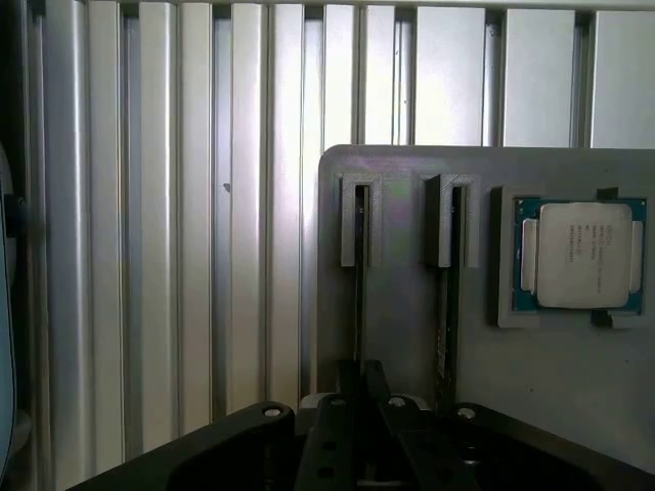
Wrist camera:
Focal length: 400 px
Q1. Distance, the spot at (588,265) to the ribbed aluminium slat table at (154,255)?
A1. 7.2 inches

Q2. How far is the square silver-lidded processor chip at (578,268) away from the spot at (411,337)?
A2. 2.8 inches

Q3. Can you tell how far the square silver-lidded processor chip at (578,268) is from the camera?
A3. 6.2 inches

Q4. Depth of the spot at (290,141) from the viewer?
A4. 7.0 inches

